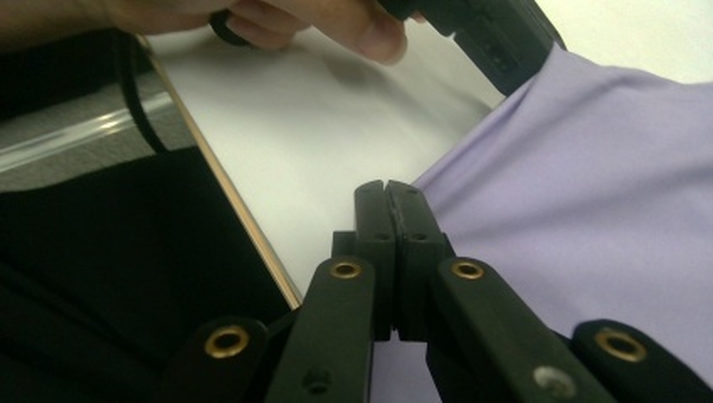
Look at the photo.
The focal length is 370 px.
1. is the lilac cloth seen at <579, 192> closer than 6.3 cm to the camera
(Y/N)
N
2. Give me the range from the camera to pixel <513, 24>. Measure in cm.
12.6
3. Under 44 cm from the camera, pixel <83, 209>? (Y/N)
Y
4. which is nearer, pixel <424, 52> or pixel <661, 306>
pixel <661, 306>
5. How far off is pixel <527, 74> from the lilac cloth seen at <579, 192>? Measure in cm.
4.6
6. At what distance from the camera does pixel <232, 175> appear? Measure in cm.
14.2
